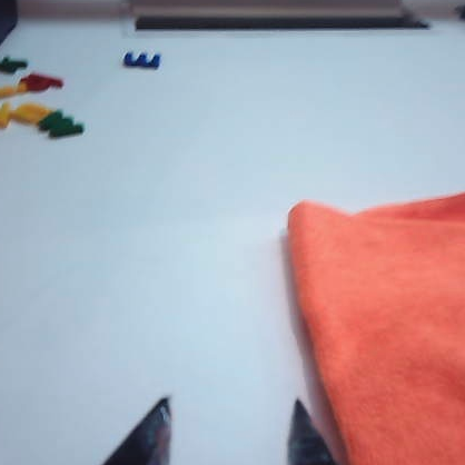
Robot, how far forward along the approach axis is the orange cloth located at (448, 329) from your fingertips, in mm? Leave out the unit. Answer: 120
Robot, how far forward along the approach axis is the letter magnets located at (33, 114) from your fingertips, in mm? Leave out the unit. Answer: 318
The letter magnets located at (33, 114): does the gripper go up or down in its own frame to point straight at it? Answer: down
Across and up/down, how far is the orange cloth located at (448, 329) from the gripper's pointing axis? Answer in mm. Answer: right by 88, down by 83
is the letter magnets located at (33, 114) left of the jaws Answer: Yep
